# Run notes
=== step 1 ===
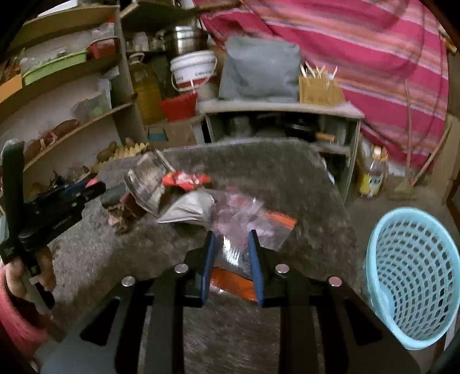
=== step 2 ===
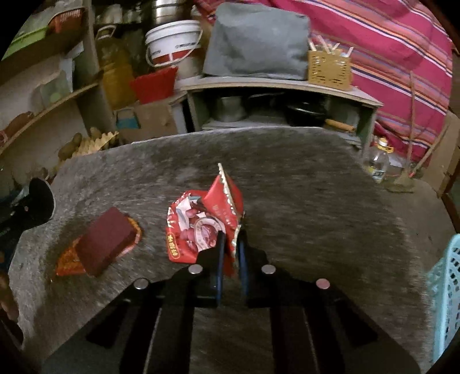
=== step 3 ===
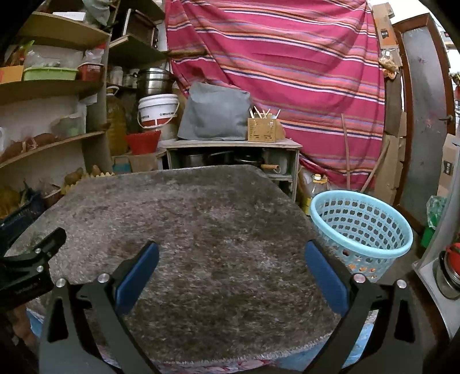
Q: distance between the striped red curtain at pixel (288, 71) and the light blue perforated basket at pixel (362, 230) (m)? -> ~1.187 m
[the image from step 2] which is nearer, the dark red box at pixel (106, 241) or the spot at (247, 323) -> the spot at (247, 323)
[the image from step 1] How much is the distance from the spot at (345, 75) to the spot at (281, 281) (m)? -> ~1.170 m
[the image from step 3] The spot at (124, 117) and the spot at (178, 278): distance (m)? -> ~1.211 m
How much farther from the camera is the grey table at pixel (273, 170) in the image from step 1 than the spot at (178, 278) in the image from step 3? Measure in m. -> 0.181 m
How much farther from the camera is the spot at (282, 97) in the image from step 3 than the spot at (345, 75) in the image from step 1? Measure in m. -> 0.401 m
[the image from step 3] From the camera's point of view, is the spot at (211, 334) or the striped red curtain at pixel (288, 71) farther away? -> the striped red curtain at pixel (288, 71)
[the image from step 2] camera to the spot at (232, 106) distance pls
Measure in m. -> ~0.710 m
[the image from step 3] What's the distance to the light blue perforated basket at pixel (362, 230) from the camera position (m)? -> ~0.377 m
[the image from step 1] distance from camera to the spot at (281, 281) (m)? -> ~0.070 m
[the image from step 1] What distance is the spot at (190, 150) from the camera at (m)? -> ~0.508 m
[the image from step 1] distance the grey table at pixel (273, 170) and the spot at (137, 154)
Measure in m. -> ~0.754 m
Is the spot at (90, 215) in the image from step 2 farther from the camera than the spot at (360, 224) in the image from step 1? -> no
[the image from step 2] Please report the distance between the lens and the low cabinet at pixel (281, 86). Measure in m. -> ~0.506 m
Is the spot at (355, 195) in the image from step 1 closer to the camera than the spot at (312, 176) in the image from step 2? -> no
